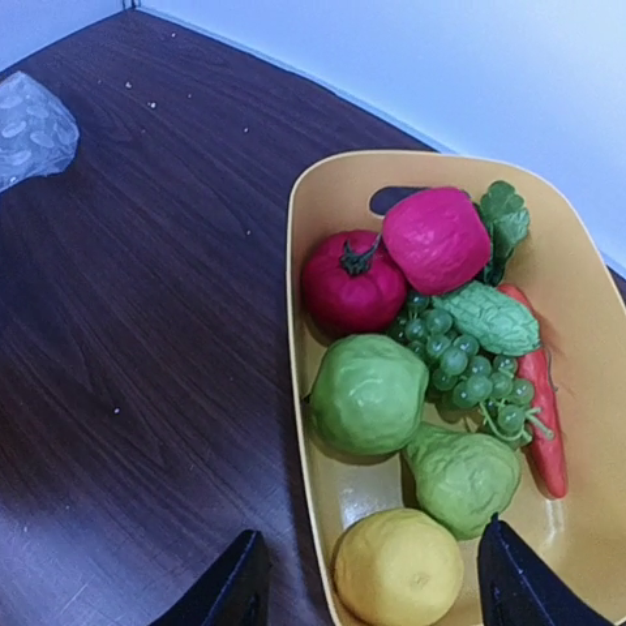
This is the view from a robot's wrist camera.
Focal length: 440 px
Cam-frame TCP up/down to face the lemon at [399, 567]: down
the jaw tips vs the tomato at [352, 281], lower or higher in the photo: lower
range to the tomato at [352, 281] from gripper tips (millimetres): 213
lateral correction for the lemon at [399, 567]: right
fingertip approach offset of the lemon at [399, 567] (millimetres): 68
